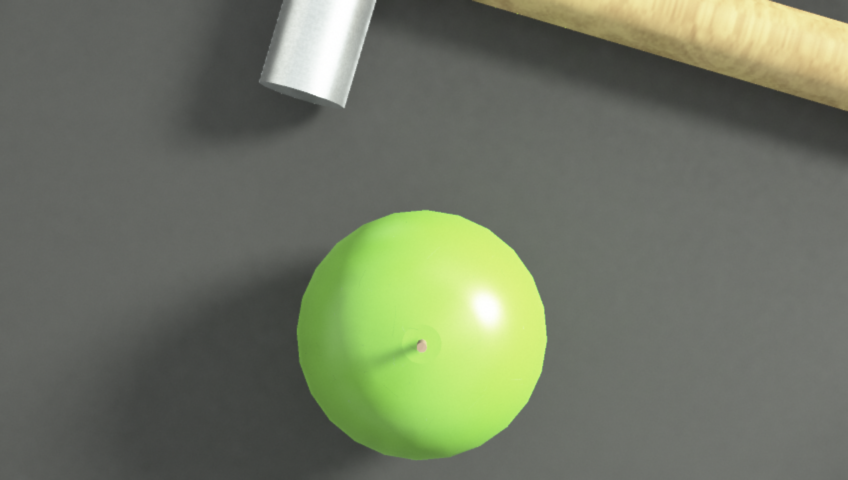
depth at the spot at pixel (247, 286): 0.344 metres
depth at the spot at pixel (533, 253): 0.344 metres
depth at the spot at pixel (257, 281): 0.344 metres
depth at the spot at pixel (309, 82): 0.318 metres
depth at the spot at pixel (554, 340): 0.344 metres
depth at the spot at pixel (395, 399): 0.282 metres
